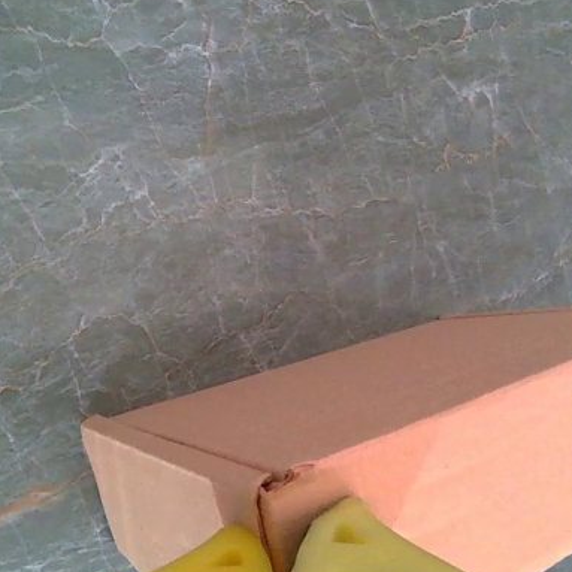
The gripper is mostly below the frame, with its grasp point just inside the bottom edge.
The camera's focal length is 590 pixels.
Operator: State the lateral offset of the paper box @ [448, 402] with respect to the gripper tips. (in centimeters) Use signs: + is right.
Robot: 3.1
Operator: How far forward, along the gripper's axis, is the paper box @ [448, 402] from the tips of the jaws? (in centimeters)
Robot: 2.5
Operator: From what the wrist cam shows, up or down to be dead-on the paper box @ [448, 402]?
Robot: up
